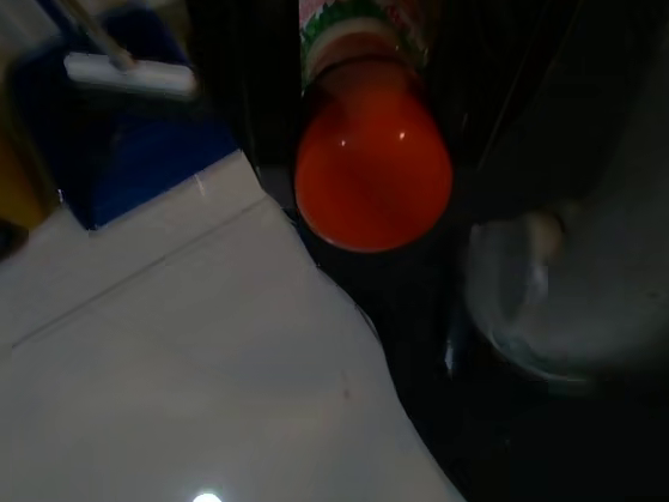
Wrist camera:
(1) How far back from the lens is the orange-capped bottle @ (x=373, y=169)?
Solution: 2.9 inches
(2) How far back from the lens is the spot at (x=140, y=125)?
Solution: 32.9 inches
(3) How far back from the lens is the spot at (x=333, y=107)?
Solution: 3.0 inches
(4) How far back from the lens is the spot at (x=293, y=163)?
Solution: 3.1 inches
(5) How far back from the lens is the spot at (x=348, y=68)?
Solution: 3.3 inches
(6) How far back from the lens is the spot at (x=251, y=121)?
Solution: 2.9 inches
